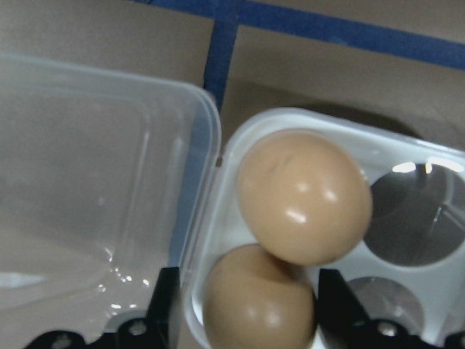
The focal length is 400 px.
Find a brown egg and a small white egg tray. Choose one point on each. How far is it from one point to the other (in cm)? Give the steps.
Brown egg: at (305, 195), depth ≈ 11.9 cm
Small white egg tray: at (445, 286), depth ≈ 15.9 cm
Difference across the image ≈ 7.6 cm
Depth difference = 15.9 − 11.9 = 4.0 cm
Total distance = √(difference across the image² + depth difference²) = √(7.6² + 4.0²) = 8.6 cm
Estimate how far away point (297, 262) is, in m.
0.13
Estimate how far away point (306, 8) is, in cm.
15.9
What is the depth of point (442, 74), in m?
0.16
